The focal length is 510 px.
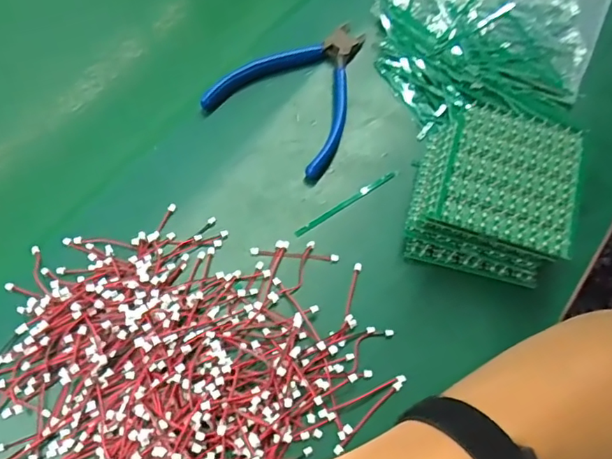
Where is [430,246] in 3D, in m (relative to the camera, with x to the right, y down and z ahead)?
(0.083, 0.013, 0.347)

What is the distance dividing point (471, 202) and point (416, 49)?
17.5 centimetres

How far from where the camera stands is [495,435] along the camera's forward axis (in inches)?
8.80

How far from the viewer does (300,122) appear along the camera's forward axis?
401 millimetres

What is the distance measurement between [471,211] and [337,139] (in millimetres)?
119

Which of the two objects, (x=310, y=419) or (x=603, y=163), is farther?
(x=603, y=163)

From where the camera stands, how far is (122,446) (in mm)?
262

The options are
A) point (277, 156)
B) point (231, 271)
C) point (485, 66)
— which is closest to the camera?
point (231, 271)

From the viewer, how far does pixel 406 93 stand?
423 millimetres

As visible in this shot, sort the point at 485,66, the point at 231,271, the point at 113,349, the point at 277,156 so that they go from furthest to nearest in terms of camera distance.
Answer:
the point at 485,66 > the point at 277,156 > the point at 231,271 > the point at 113,349

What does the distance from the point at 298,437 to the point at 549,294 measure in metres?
0.191

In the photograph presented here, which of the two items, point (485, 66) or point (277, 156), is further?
point (485, 66)

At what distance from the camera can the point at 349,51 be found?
42.4 centimetres

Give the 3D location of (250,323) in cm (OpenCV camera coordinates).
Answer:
(-3.5, 5.8, 31.1)

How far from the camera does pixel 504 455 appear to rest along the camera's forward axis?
0.218 meters

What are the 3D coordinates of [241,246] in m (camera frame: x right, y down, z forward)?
(-0.044, 0.012, 0.341)

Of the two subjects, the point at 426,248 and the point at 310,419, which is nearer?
the point at 310,419

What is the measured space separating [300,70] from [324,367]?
0.803ft

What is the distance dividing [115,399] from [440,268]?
0.223 metres

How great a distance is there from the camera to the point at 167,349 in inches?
11.50

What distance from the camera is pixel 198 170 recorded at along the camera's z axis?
373 mm

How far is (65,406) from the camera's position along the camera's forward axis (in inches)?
10.92

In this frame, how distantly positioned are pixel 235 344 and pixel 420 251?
139 millimetres
